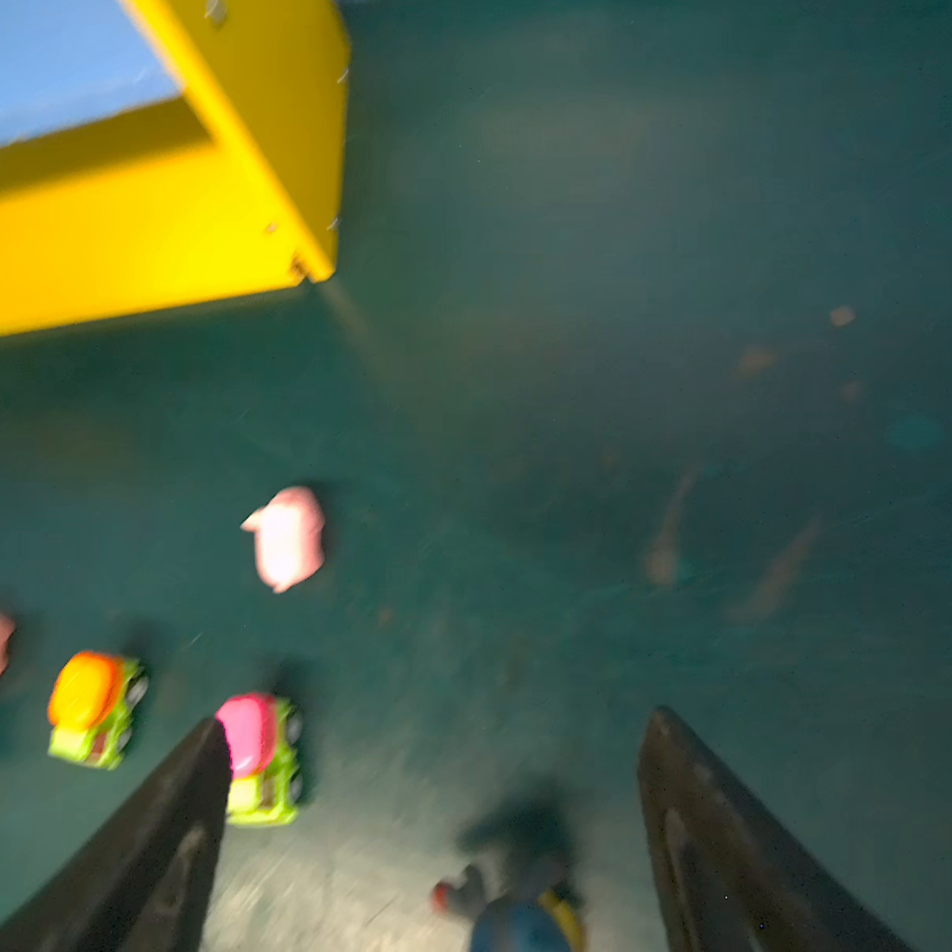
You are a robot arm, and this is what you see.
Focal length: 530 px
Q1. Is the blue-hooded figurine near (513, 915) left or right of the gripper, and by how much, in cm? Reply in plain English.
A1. The left/right gap between the gripper fingers and the blue-hooded figurine near (513, 915) measures 3.2 centimetres to the right.

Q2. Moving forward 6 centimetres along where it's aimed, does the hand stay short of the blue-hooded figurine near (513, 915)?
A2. no

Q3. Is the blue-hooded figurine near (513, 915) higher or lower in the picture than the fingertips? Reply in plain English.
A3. The blue-hooded figurine near (513, 915) is lower in the picture.

